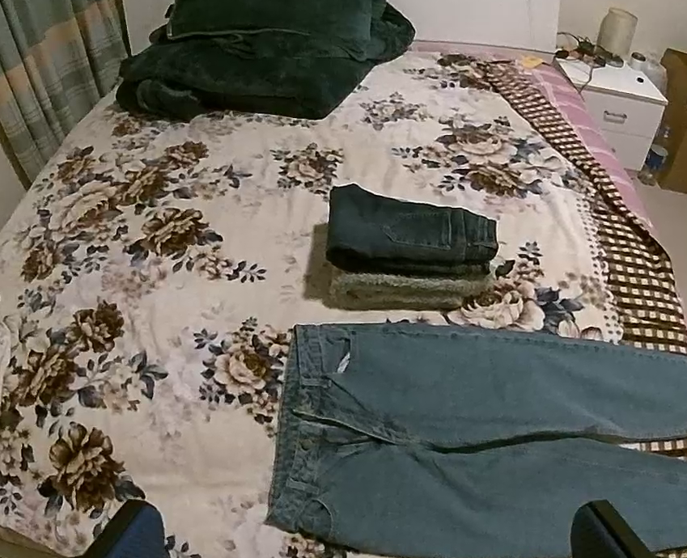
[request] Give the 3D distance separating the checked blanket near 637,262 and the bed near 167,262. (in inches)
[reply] ~44.1 inches
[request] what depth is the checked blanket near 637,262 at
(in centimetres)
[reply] ~105.2 centimetres
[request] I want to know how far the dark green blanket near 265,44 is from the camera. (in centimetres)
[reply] ~154.9 centimetres
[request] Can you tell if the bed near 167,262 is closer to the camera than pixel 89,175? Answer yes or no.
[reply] yes
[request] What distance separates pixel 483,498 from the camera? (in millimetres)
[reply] ~753 millimetres
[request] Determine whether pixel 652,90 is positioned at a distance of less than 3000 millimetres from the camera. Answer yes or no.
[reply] yes
